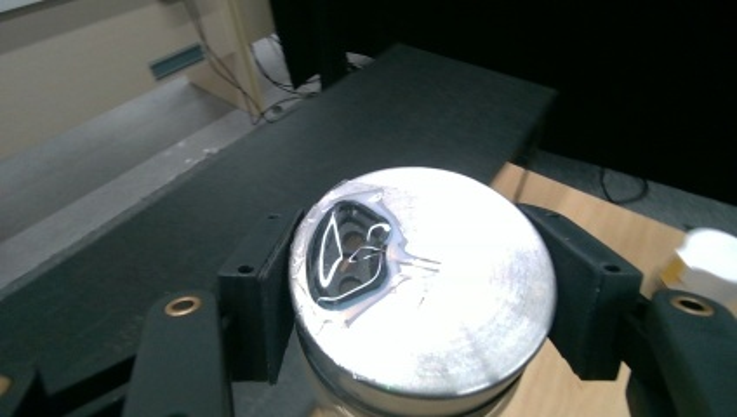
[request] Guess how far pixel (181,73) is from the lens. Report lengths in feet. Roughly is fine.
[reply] 5ft
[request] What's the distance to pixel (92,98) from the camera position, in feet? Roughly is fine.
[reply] 4ft
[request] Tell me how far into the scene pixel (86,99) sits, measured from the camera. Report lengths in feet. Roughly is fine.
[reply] 4ft
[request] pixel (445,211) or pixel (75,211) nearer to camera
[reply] pixel (445,211)
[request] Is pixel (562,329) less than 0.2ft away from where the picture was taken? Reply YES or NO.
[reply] NO
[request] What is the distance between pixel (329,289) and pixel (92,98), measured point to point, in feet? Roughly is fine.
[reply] 5ft
